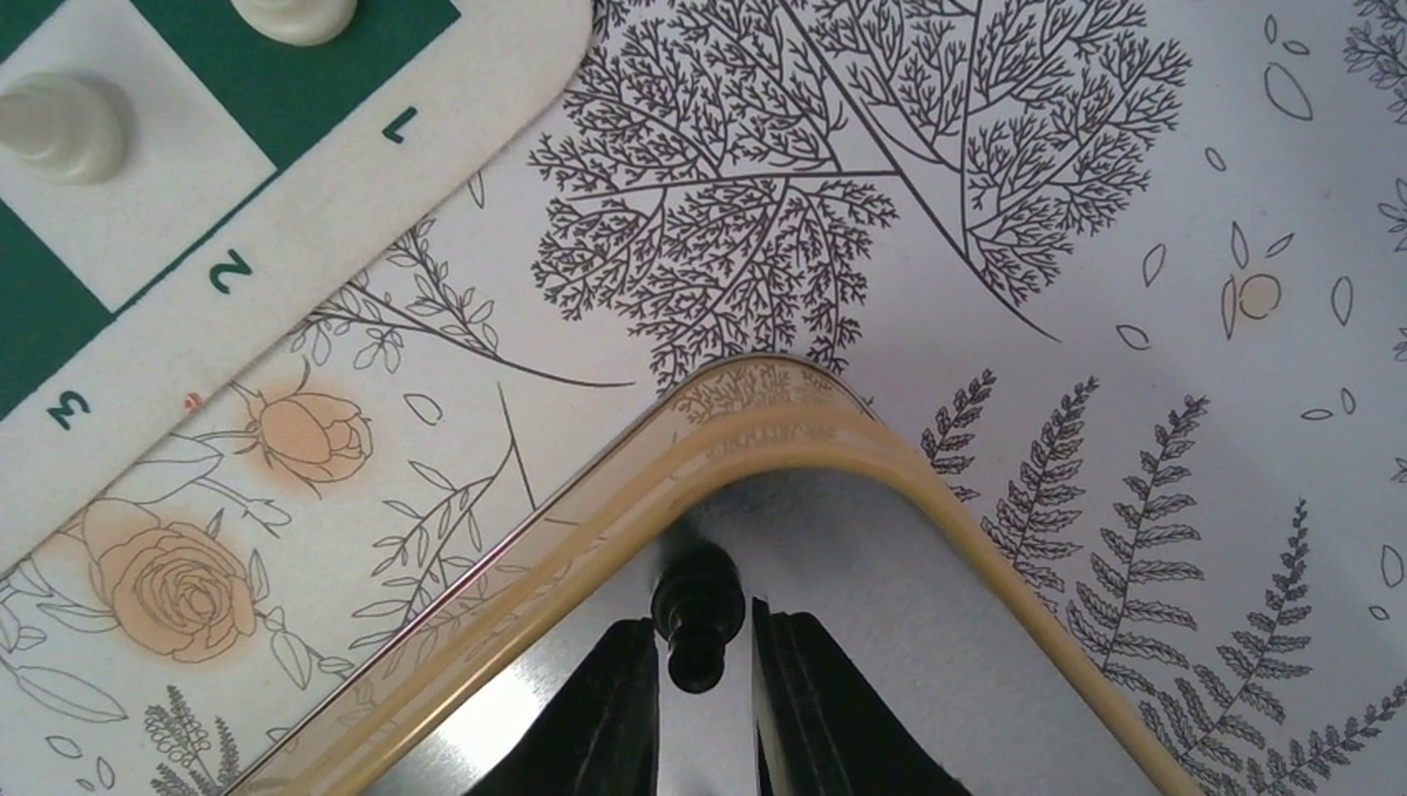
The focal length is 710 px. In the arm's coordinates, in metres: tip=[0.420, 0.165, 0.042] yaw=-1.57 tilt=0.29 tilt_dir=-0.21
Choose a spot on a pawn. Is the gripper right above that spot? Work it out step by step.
Pawn: at (60, 128)
Where the gripper would land: (717, 616)
Gap right in the picture ≈ -0.097 m
Gap up in the picture ≈ 0.074 m
Picture right, in the arm's axes = (cos(yaw), sin(yaw)) = (cos(-1.57), sin(-1.57)) = (0.001, -1.000)
Picture up, in the arm's axes = (-sin(yaw), cos(yaw)) = (1.000, 0.001)
Move = gap right × picture right + gap up × picture up = -0.097 × (0.001, -1.000) + 0.074 × (1.000, 0.001) = (0.074, 0.097) m
Goal = tip + move = (0.420, 0.165) + (0.074, 0.097) = (0.494, 0.262) m
Distance to move = √(0.074² + 0.097²) = 0.122 m
Lined up (within 0.02 m)? 0.122 ≥ 0.02, so no
